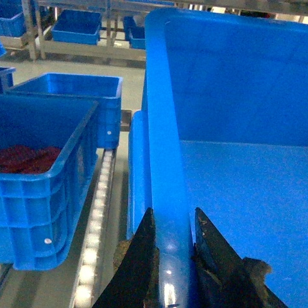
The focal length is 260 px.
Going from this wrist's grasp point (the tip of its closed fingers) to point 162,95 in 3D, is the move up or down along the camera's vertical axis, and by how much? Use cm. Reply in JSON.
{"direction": "up", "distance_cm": 5.9}

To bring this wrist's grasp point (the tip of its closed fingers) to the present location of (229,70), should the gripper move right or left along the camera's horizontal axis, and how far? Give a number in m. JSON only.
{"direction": "right", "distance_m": 0.063}

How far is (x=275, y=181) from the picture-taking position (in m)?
0.320

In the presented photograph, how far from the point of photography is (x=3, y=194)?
0.304 meters

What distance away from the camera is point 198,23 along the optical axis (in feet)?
0.768

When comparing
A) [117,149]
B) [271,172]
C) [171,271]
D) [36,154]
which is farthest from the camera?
[117,149]

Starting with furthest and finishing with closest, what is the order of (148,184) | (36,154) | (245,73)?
1. (36,154)
2. (245,73)
3. (148,184)

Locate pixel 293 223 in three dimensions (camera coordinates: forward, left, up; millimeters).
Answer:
(288, -154, -78)

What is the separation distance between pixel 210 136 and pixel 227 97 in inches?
2.79

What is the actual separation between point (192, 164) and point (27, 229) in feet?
0.743

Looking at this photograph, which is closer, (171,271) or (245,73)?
(171,271)

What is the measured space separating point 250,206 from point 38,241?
28.0 cm

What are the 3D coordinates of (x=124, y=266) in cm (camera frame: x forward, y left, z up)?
(7.0, 0.8, -3.1)

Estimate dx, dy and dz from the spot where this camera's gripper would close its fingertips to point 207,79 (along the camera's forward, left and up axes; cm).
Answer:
(15.5, -4.3, 9.8)

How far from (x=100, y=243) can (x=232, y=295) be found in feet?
1.378

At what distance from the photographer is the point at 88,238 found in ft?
1.491

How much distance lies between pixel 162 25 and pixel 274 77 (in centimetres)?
12.0

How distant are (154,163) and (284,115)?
0.831 feet

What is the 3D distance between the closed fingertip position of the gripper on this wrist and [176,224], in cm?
0.5

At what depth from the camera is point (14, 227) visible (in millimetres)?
328

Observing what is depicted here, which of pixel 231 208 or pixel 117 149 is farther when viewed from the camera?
pixel 117 149

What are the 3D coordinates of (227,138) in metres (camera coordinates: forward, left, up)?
(0.342, -0.095, 0.020)

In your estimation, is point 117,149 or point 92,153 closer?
point 92,153

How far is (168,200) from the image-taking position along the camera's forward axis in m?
0.104

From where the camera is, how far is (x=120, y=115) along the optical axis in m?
0.786

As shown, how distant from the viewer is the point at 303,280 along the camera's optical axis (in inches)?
9.70

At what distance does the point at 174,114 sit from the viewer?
140mm
